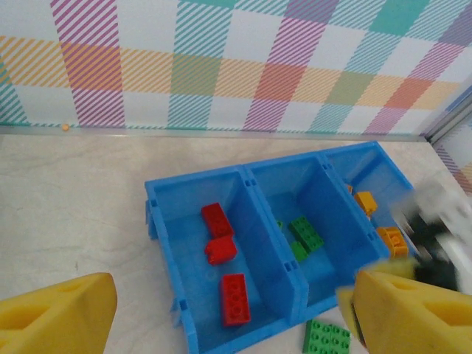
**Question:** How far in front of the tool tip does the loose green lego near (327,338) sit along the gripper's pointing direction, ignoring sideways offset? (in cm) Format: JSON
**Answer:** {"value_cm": 20.9}

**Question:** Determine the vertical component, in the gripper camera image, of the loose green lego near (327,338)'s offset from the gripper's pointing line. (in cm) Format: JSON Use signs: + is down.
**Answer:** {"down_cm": 32.9}

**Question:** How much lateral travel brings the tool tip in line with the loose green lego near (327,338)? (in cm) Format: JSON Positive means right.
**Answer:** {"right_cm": 14.1}

